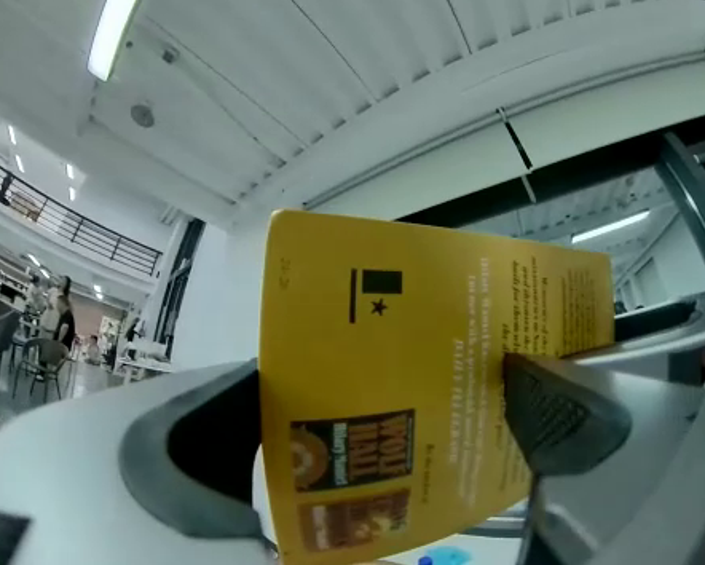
As the crow flies, the yellow back cover at (402, 375) to the surface at (216, 351) is 229 cm.
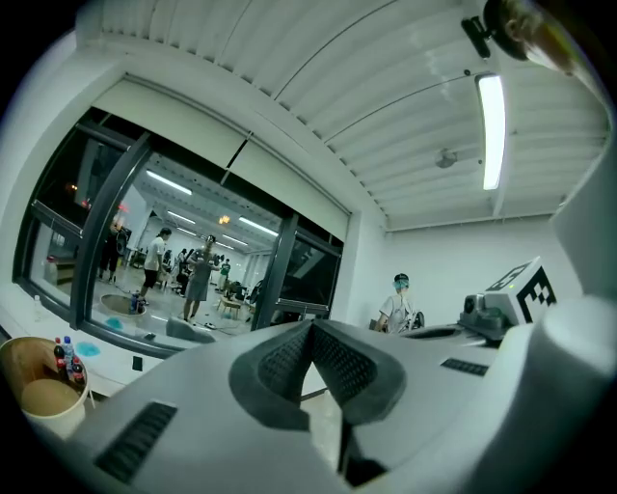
As the crow flies, the surface at (376, 294) to the surface at (357, 319) is 65 cm.
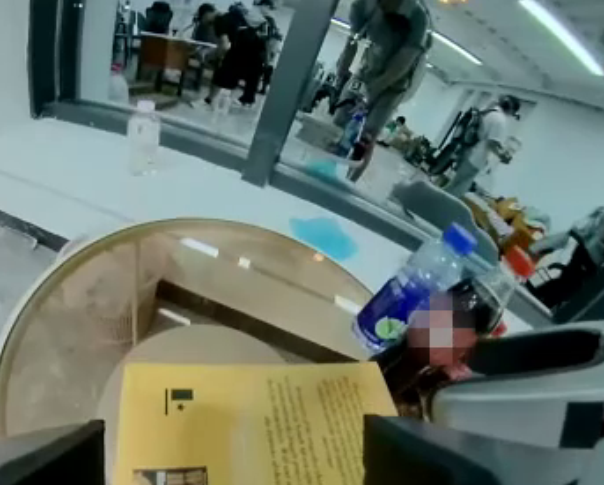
As the crow flies, the surface at (300, 478) to the book at (243, 482) is 4 cm.
